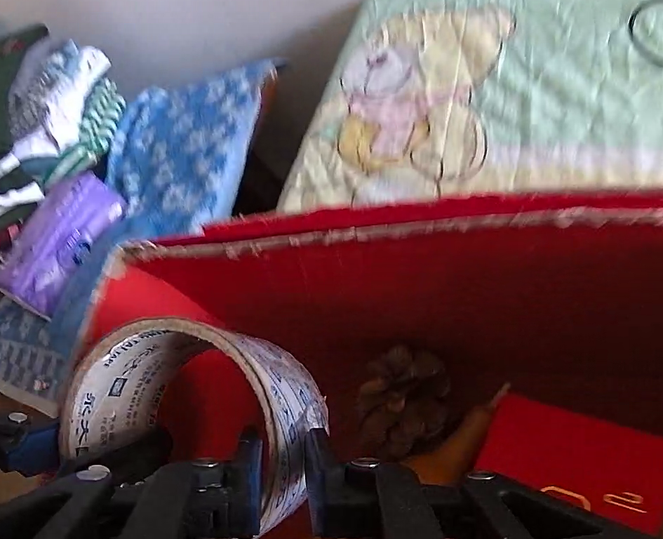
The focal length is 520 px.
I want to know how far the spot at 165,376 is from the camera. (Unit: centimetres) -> 17.5 centimetres
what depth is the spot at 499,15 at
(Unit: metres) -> 0.401 metres
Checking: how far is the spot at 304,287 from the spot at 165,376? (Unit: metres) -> 0.070 metres
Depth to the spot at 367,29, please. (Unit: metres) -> 0.477 metres
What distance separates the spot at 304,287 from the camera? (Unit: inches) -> 8.6 inches
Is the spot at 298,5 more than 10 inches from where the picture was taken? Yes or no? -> Yes
